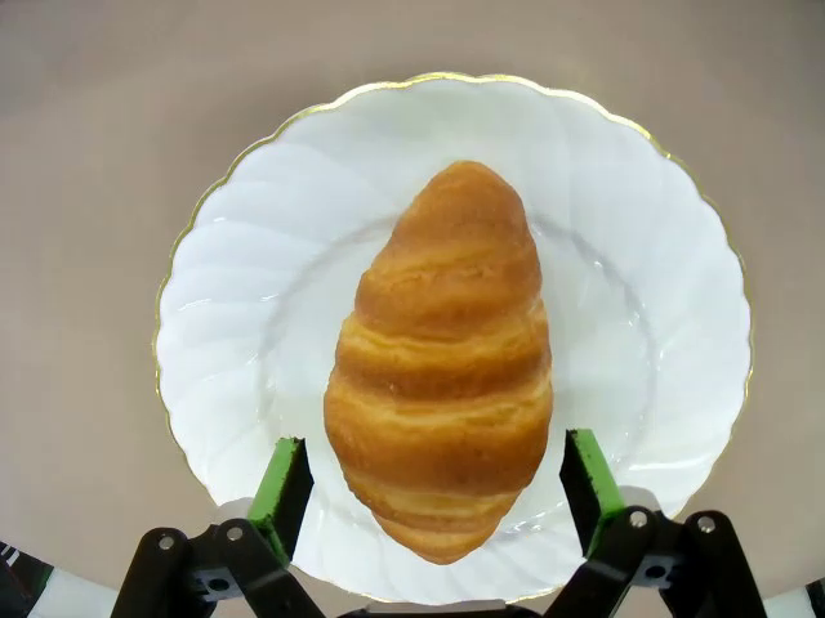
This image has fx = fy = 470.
Width across the bread, please. I need it in centimetres. A rough figure will do.
Answer:
6 centimetres
